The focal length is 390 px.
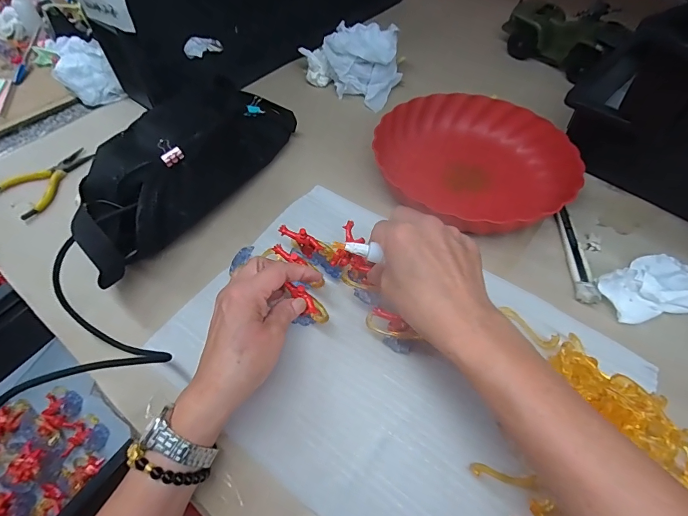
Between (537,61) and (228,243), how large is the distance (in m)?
0.60

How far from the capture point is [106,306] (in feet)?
1.30

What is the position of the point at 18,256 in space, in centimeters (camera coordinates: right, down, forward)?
(-37.5, -0.2, 45.4)

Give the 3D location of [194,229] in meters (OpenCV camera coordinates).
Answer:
(-0.172, -0.033, 0.449)

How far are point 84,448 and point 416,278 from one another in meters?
0.56

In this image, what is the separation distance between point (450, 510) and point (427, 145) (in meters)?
0.43

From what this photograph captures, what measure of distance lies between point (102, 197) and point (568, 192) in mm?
486

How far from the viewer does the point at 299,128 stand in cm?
55.9

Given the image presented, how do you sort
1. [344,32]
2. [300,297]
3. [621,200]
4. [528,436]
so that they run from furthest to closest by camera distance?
[344,32], [621,200], [300,297], [528,436]

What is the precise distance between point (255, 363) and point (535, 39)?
68.9cm

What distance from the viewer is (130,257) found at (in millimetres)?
383

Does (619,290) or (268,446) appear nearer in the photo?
(268,446)

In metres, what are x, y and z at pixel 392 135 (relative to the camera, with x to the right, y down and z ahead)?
(0.067, -0.168, 0.532)

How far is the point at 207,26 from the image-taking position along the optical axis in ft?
2.13

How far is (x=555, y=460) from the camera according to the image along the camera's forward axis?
204mm

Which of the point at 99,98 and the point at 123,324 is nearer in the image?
the point at 123,324

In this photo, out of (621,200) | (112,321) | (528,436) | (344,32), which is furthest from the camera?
(344,32)

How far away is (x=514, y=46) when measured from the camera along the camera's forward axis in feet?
2.19

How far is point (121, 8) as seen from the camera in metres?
0.44

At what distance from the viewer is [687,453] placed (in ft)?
1.01

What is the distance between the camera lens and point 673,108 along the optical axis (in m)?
0.36

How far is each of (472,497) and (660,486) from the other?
13.9cm

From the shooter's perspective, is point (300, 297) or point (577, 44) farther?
point (577, 44)
